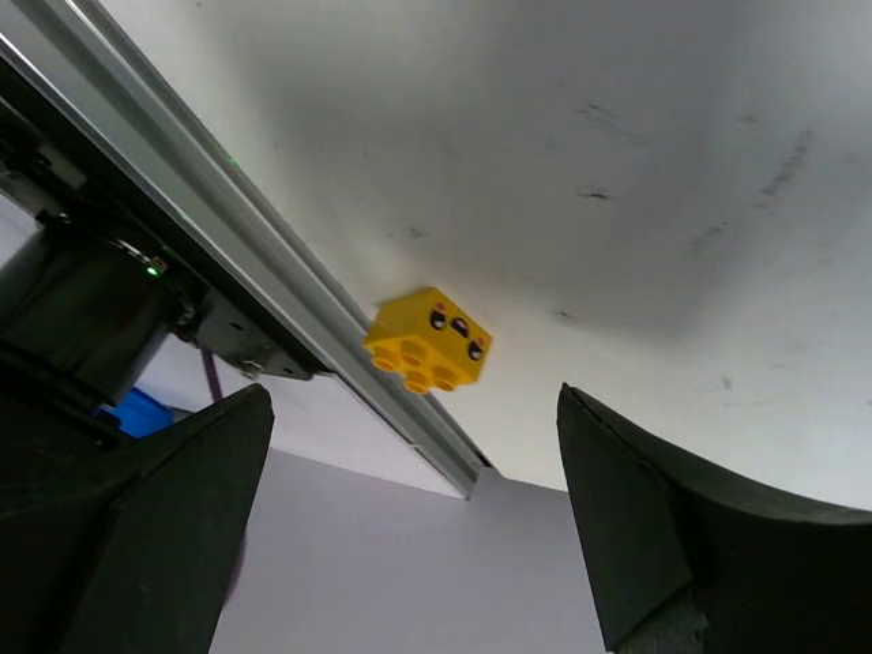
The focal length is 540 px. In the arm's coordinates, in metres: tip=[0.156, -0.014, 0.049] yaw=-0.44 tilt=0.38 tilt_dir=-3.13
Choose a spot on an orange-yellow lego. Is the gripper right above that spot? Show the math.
Orange-yellow lego: pixel (423, 337)
Going straight down, the gripper lands at: (463, 276)
Error right in the picture ≈ -0.008 m
Error up in the picture ≈ -0.016 m
Picture right, in the arm's axes = (cos(yaw), sin(yaw)) = (cos(-0.44), sin(-0.44)) = (0.905, -0.426)
Picture up, in the arm's axes = (-sin(yaw), cos(yaw)) = (0.426, 0.905)
Move = error right × picture right + error up × picture up = -0.008 × (0.905, -0.426) + (-0.016) × (0.426, 0.905) = (-0.014, -0.011) m
New position = tip + move = (0.156, -0.014) + (-0.014, -0.011) = (0.142, -0.025) m
Length of the move = √((-0.014)² + (-0.011)²) = 0.018 m
Lined up (within 0.02 m)? 0.018 < 0.02, so yes
